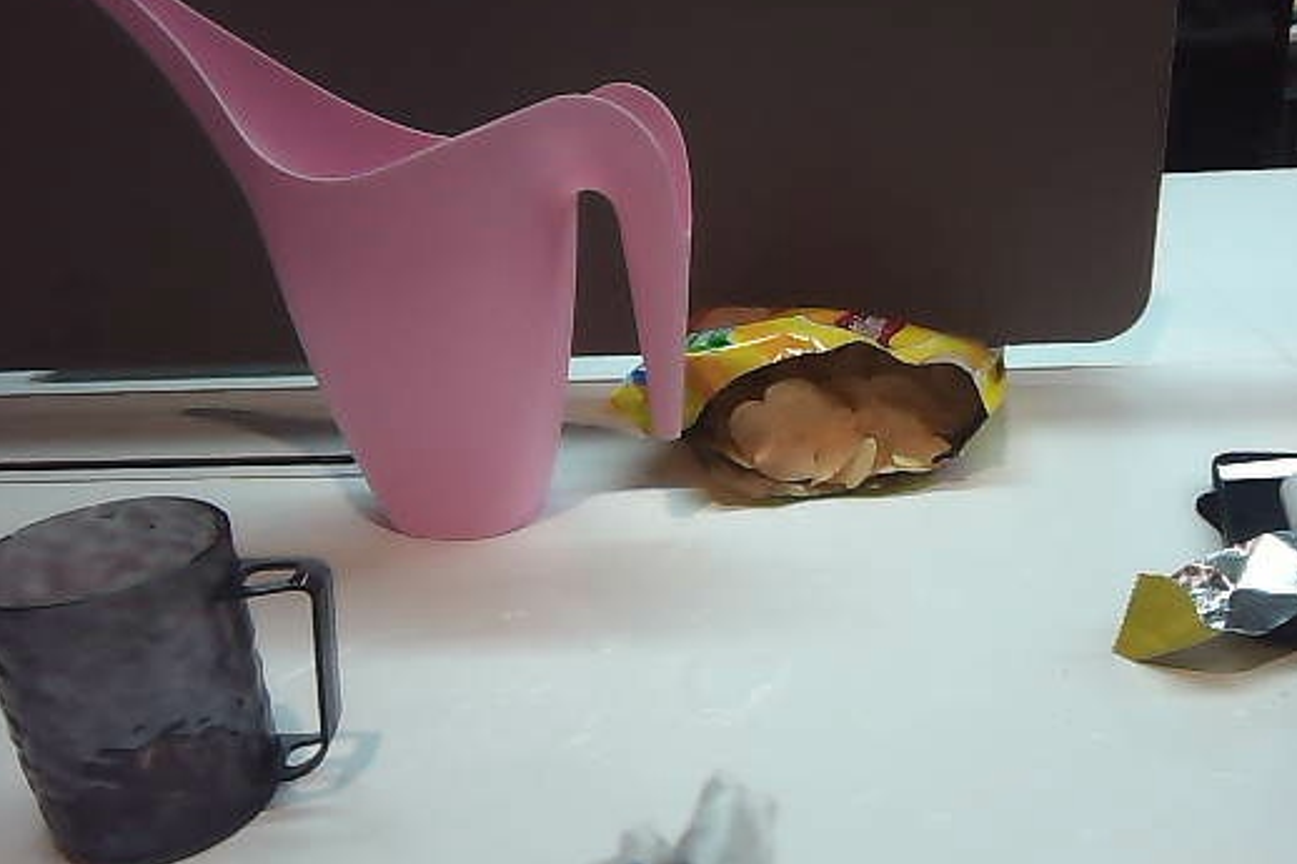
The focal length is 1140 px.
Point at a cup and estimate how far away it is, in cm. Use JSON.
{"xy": [108, 617], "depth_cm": 33.2}
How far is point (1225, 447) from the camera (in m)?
0.63
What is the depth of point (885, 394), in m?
0.62
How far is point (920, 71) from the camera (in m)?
0.67
